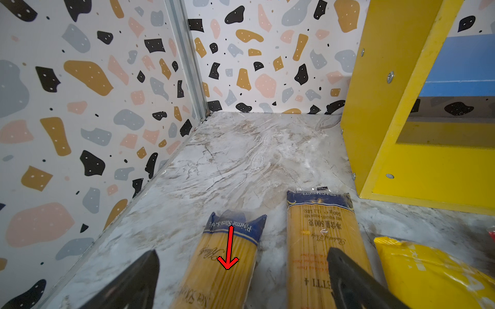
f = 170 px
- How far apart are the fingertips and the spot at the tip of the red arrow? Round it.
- ~0.08 meters
